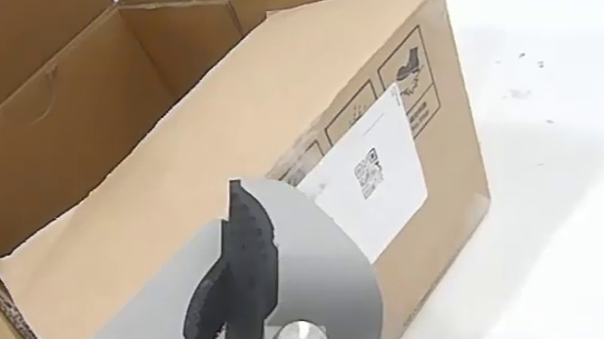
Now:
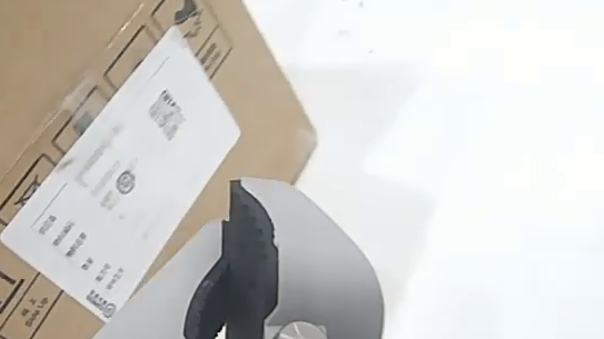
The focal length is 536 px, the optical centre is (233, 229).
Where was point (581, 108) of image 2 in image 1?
out of view
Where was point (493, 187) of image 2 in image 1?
out of view
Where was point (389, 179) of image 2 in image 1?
[567, 272]
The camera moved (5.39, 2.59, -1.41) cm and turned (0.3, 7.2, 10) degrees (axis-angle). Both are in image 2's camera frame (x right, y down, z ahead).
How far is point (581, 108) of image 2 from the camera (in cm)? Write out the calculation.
Same point in image 1: out of view, so can't triangulate
Depth by eye ≈ 28.2 cm
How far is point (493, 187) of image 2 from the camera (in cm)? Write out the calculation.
Same point in image 1: out of view, so can't triangulate
Depth by eye ≈ 28.4 cm
